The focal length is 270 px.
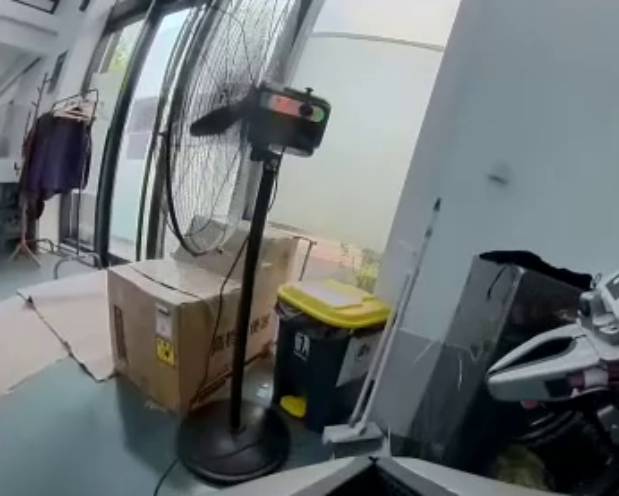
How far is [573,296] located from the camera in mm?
305

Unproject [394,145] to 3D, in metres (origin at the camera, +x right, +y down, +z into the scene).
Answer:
(0.426, -0.560, 1.423)

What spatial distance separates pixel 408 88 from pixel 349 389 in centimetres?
155.6

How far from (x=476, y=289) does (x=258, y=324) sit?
98.6 cm

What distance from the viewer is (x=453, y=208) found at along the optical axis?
3.391ft

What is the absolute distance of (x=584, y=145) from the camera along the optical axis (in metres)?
0.81

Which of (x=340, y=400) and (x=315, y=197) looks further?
(x=315, y=197)

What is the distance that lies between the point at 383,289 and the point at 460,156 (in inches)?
25.65

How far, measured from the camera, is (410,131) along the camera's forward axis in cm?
139.0

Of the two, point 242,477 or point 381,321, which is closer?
point 242,477

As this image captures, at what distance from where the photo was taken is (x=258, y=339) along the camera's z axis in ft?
4.27

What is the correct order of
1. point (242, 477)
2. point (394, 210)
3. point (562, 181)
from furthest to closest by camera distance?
point (394, 210)
point (562, 181)
point (242, 477)

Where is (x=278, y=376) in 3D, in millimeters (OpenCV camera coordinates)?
(-151, 533, 1074)

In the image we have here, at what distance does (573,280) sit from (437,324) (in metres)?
0.65

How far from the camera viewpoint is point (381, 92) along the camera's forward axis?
1.47 meters

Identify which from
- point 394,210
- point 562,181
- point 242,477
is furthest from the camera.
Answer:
point 394,210

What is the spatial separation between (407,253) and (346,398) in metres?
0.66

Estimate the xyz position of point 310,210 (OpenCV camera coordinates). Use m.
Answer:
(0.003, -0.215, 1.616)

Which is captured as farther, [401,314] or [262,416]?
[262,416]

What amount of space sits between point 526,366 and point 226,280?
1134mm

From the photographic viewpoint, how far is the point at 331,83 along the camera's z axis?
62.47 inches

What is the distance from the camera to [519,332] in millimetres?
343

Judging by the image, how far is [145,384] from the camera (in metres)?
0.97
